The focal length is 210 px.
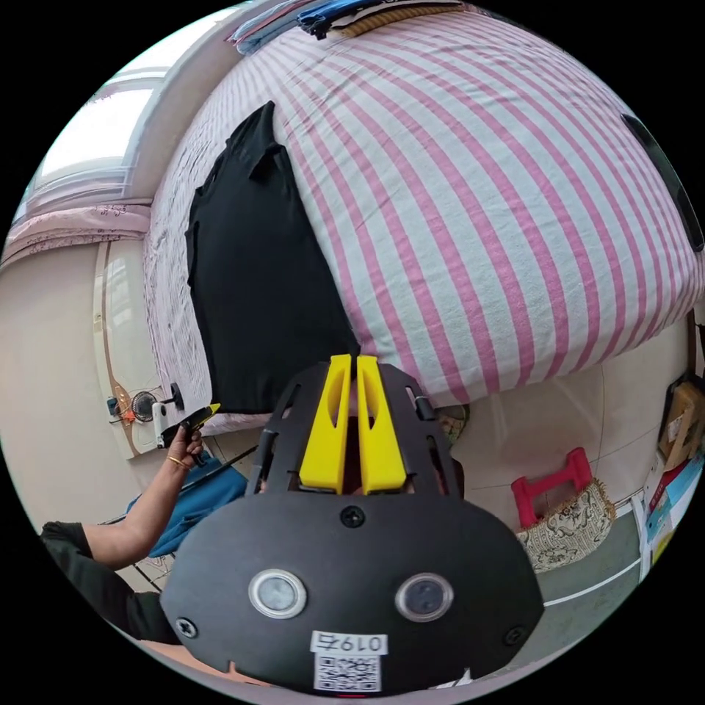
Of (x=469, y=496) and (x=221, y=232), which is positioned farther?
(x=469, y=496)

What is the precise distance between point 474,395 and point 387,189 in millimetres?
231

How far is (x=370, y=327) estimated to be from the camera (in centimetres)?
20.5

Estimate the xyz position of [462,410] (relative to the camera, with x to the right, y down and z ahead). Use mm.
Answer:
(415, 201, 726)

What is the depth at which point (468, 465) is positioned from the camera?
77.0 centimetres

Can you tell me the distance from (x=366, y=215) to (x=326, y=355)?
0.532 feet

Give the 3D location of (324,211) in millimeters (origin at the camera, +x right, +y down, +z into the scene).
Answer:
(-37, -179, 212)

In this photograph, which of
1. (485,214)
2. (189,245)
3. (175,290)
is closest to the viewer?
(485,214)

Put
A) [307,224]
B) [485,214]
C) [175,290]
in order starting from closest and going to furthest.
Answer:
[485,214]
[307,224]
[175,290]

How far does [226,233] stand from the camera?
0.326 metres

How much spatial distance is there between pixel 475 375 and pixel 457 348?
0.033 m

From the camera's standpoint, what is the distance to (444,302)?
0.526ft

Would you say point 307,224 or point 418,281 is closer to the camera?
point 418,281

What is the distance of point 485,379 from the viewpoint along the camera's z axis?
17.2cm

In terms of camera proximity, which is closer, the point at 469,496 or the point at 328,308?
the point at 328,308

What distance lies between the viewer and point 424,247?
160 millimetres

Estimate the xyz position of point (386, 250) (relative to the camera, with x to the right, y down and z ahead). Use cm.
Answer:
(3.0, -10.4, 18.0)

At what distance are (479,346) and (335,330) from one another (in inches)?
5.77

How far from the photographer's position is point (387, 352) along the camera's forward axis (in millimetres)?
202

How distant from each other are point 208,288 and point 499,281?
0.554m

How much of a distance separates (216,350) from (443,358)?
497mm

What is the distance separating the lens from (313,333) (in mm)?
246

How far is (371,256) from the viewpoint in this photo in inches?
7.50
